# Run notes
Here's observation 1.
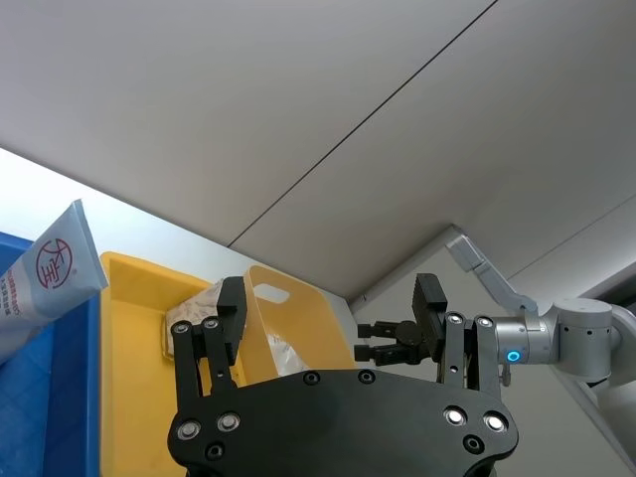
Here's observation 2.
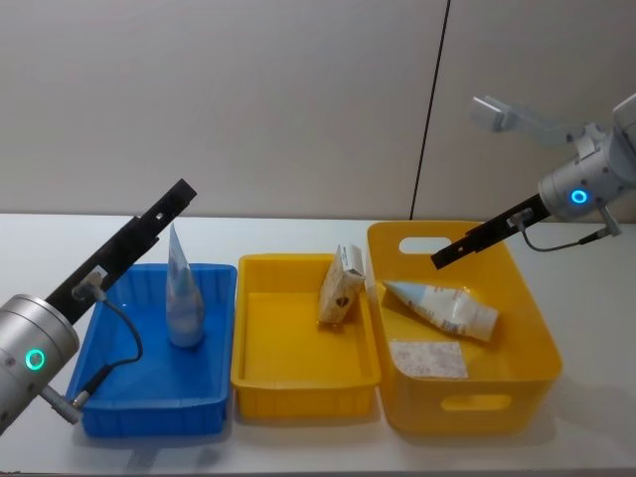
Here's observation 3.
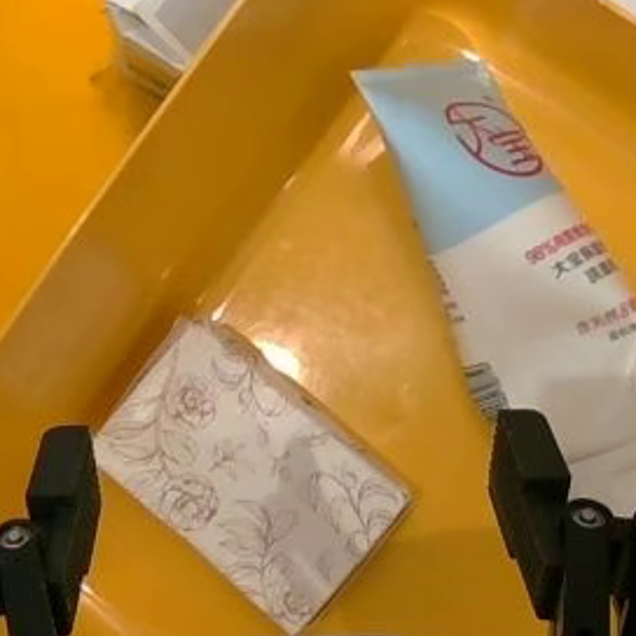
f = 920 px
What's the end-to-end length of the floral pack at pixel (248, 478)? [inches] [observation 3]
About 3.9 inches.
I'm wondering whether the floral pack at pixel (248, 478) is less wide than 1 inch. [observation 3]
No.
